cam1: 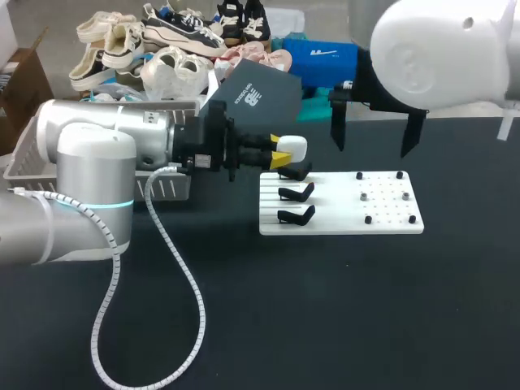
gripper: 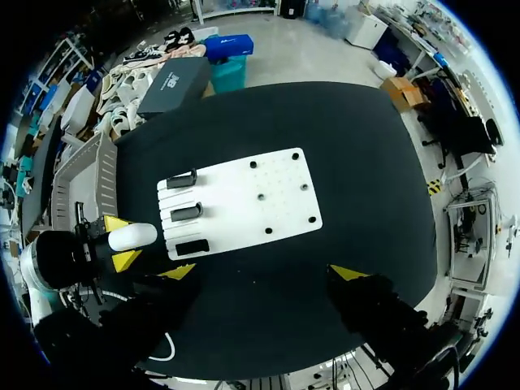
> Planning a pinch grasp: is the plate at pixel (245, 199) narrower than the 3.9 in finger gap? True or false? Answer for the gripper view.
False.
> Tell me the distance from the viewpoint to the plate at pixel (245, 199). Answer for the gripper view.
Approximately 11.9 in.
